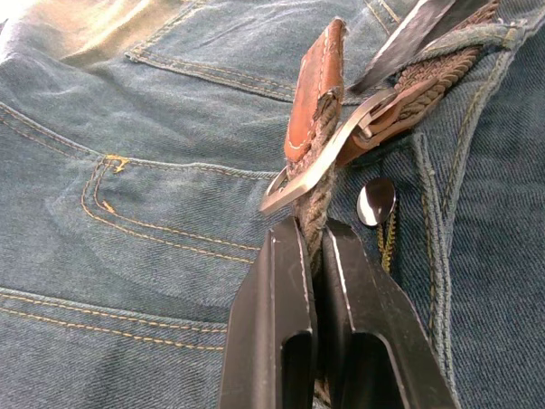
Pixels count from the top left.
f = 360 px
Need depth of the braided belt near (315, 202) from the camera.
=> Around 8.4 centimeters.
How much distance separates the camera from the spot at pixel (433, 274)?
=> Around 10.8 centimeters.
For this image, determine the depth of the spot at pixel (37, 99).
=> Around 21.2 centimeters.
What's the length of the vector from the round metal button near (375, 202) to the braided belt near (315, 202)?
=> Around 4.1 centimeters.
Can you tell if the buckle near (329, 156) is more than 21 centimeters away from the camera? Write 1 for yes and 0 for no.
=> 0
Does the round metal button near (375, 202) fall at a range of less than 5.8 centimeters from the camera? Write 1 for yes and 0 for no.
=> 0
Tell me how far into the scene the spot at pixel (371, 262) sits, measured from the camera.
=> Around 7.2 centimeters.
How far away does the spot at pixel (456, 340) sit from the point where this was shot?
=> Around 10.2 centimeters.
